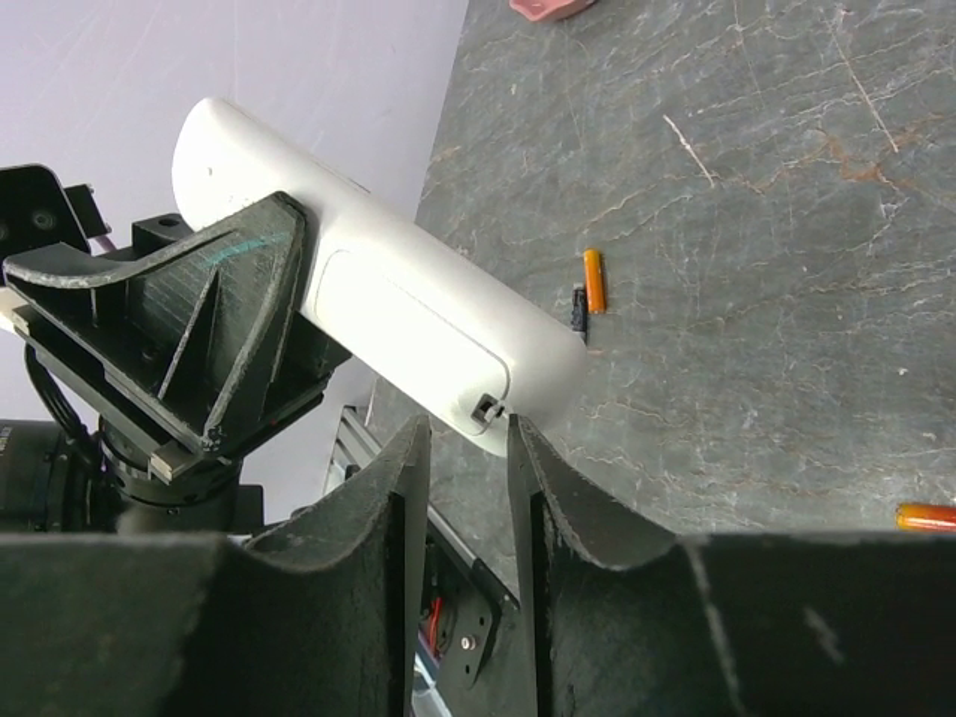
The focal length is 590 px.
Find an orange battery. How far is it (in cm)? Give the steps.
Pixel: (592, 257)
Edges: (592, 249), (597, 312)
Size in pixels = sqrt((597 - 592)^2 + (312 - 249)^2) = 63 px
Real size: about 4.3 cm
Distance from the camera = focal length * real size / size in pixels = 590 * 4.3 / 63 = 40.3 cm
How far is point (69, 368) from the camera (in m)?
0.199
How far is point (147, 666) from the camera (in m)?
0.030
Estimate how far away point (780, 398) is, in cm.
26.7
